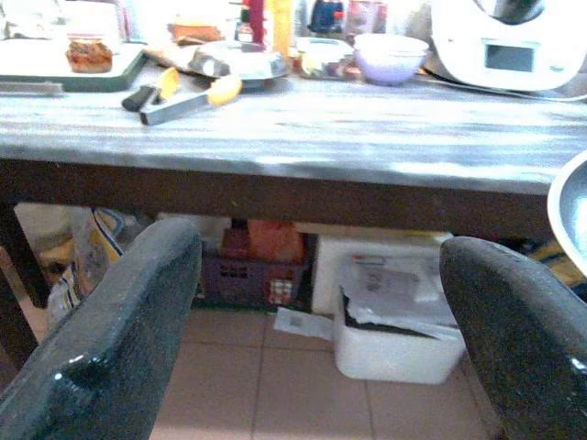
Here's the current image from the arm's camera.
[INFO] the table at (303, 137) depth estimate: 0.44 m.
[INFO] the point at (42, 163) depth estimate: 0.38 m.
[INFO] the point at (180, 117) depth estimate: 0.47 m.
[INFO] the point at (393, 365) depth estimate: 0.92 m.
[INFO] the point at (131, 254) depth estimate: 0.08 m.
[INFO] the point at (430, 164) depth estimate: 0.40 m.
